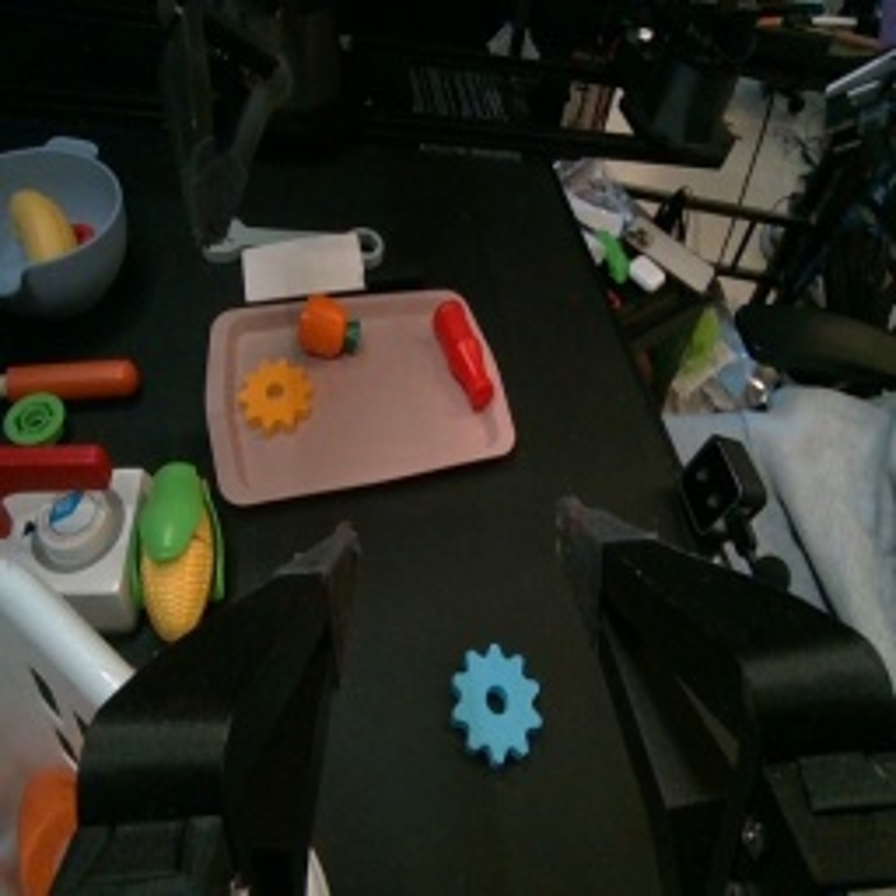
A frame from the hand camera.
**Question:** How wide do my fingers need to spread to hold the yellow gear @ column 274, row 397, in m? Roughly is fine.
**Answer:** 0.05 m

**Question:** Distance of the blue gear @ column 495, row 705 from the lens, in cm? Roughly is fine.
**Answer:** 33 cm

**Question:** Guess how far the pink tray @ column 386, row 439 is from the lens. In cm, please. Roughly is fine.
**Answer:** 42 cm

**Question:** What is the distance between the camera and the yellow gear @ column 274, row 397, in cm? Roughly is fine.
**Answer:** 43 cm

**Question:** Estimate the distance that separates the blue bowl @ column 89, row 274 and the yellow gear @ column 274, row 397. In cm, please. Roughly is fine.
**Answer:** 16 cm

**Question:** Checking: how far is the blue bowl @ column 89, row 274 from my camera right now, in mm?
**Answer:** 418 mm

